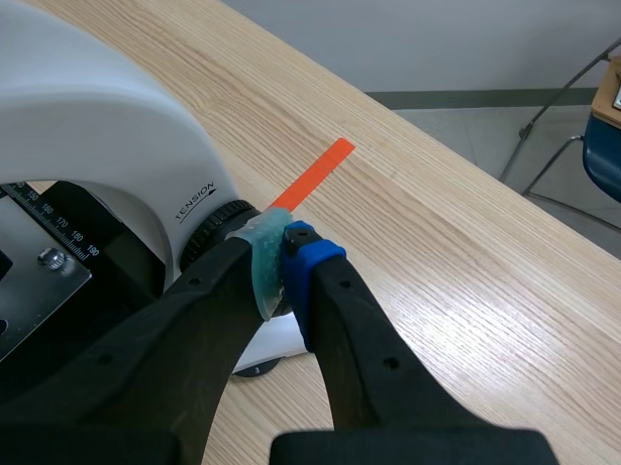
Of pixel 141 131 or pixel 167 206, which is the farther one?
pixel 167 206

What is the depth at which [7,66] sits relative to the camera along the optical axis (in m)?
0.105

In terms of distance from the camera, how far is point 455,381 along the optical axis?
0.330 meters

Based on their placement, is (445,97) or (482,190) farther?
(445,97)

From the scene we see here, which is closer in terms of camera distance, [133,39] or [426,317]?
[426,317]

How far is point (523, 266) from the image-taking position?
1.226ft

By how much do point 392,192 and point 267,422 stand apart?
24.1 cm

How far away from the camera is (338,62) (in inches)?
44.00

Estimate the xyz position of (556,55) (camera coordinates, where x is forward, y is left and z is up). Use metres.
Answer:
(1.156, -0.745, 0.535)

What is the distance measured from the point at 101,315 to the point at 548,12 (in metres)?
1.316

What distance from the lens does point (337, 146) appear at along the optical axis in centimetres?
42.1

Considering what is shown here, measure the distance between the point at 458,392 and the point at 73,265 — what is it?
0.300m

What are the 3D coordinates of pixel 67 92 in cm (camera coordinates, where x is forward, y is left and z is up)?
(11.3, 7.0, 4.0)

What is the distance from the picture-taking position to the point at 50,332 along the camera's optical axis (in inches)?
6.11

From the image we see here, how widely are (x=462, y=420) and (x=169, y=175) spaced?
0.147 metres

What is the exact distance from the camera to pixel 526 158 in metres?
1.330

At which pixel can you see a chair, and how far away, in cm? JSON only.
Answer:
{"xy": [607, 158], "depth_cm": 84.3}

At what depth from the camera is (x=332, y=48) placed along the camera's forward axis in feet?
3.510
